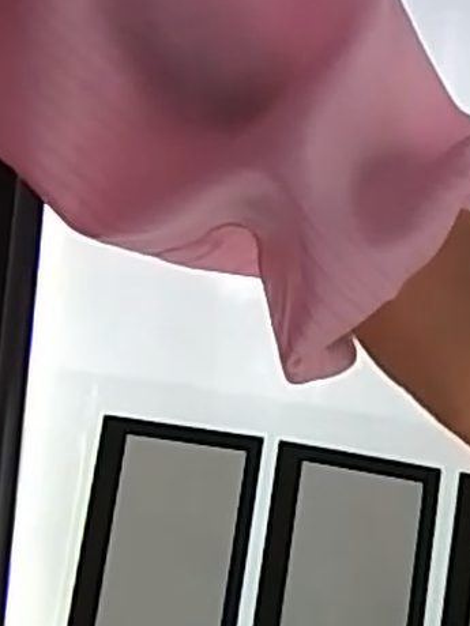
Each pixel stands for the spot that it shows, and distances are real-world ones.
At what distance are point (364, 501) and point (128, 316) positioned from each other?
0.098 metres

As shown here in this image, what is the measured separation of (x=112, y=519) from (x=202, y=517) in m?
0.029

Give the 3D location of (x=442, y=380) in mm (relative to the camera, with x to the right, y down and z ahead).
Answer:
(59, 19, 274)

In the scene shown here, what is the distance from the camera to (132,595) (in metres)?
0.326

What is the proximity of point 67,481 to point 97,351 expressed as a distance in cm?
4.2

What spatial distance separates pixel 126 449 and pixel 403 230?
12.9cm

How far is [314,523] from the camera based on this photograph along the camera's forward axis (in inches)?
12.48

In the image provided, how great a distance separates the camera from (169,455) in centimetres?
32.3

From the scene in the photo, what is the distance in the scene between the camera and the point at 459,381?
27.1 centimetres

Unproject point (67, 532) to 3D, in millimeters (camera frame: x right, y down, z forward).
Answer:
(-53, 69, 328)

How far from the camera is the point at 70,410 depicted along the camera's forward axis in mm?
326

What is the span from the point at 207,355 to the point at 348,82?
0.358ft

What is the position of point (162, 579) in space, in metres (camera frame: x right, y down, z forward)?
(-0.022, 0.083, 0.326)

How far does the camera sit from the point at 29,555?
329mm

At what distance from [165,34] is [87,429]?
0.130m

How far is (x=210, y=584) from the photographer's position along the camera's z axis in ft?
1.065

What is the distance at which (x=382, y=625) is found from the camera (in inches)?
12.26

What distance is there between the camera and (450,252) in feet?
0.887
